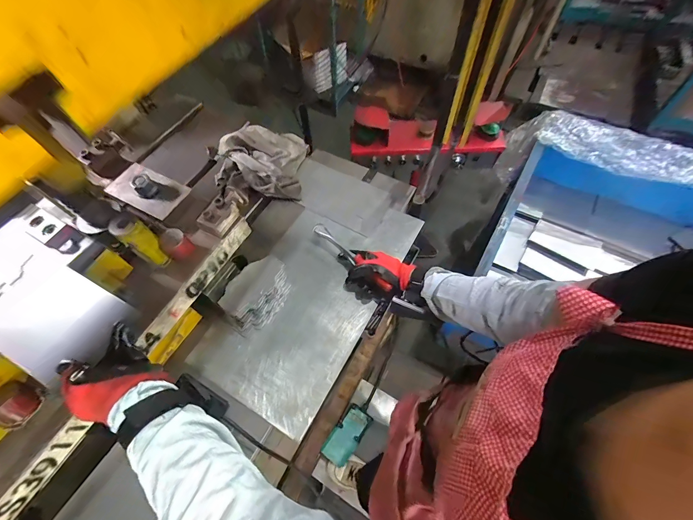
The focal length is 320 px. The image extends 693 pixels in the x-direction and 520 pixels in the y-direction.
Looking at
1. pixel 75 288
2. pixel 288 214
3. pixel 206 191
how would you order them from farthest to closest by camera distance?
pixel 206 191 > pixel 288 214 > pixel 75 288

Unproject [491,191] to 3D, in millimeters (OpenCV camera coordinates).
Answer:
(720, -343, 1590)

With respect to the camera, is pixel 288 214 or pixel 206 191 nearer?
pixel 288 214

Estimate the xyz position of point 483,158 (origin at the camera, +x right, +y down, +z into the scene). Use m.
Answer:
(0.581, -0.432, 1.355)

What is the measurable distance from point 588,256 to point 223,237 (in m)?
1.495

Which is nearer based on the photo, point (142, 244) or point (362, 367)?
point (142, 244)

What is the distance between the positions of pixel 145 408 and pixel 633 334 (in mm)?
419

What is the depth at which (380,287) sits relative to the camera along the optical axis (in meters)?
0.592

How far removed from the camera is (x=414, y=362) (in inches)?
56.78

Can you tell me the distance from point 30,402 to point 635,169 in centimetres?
183.8

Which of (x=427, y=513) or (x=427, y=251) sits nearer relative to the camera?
(x=427, y=513)

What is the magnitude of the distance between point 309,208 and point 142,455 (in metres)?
0.570

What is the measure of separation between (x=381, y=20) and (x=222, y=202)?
7.044 ft

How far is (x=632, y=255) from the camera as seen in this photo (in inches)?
53.22

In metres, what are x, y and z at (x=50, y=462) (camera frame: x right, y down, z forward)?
(-0.408, 0.279, 0.438)

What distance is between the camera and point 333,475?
1113mm

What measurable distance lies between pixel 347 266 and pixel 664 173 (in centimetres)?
139.1

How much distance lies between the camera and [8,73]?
0.520ft

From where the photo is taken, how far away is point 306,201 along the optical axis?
0.767 metres

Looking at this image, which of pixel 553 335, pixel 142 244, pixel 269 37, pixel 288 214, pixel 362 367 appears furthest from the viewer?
pixel 269 37

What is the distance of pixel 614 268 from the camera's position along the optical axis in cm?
134.2

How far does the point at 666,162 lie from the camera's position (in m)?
1.221

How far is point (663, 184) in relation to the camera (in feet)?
4.089
